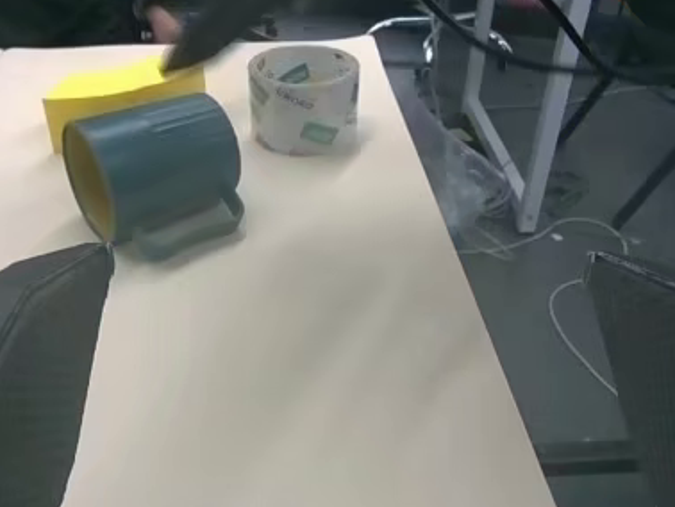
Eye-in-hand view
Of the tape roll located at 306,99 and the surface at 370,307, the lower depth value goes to the surface at 370,307.
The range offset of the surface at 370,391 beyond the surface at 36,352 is 30 cm.
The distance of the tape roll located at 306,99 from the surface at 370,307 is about 20 cm.
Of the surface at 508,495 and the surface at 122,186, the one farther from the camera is the surface at 122,186.
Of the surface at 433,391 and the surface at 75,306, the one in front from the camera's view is the surface at 75,306.
